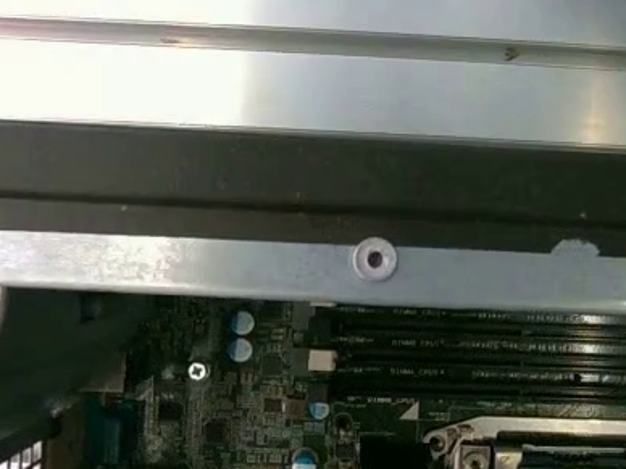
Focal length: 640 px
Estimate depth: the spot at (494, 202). Approximately 2.8 inches.
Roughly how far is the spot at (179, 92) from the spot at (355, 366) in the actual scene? Approximately 4.9 inches.
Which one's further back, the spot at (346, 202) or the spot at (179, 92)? The spot at (179, 92).
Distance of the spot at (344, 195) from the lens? Approximately 2.8 inches.
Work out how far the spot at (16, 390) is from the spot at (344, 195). Approximately 3.3 inches.
